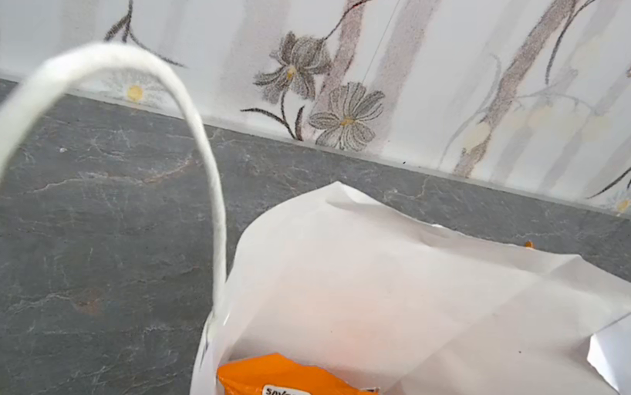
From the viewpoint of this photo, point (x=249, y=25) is 61.7 cm away.
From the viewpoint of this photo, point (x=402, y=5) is 64.5 cm away.
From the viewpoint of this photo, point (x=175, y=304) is 44.2 cm away.
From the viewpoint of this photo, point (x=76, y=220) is 46.0 cm away.
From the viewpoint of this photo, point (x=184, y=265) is 47.5 cm away.
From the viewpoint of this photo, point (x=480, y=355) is 26.5 cm away.
